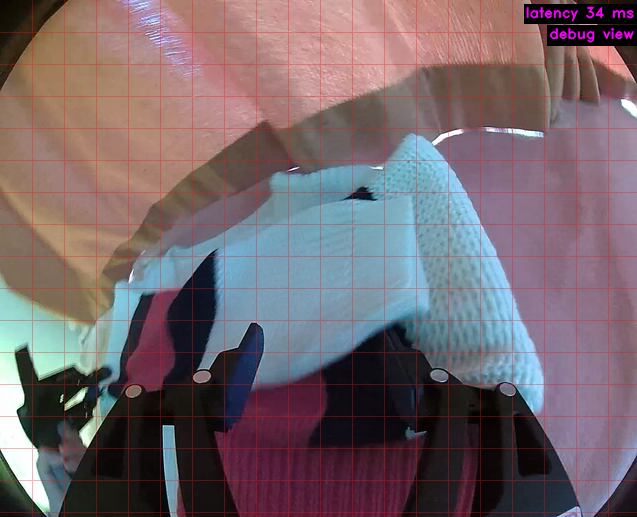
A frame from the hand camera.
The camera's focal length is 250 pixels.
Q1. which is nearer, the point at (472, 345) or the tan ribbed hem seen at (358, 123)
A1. The point at (472, 345).

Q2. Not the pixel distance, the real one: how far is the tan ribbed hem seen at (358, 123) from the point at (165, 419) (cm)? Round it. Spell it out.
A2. Twenty-two centimetres.

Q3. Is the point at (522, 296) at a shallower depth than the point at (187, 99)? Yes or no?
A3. Yes.

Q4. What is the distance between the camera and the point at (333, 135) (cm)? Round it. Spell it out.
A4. Eighteen centimetres.

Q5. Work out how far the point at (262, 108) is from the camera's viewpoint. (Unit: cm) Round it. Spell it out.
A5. Sixteen centimetres.

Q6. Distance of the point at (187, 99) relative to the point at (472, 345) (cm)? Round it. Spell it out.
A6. Thirty centimetres.

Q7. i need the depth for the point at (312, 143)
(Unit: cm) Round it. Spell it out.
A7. Nineteen centimetres.

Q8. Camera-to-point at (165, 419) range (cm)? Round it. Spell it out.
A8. Six centimetres.

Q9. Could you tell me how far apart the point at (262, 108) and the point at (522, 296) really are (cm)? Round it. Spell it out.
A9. Twenty-two centimetres.

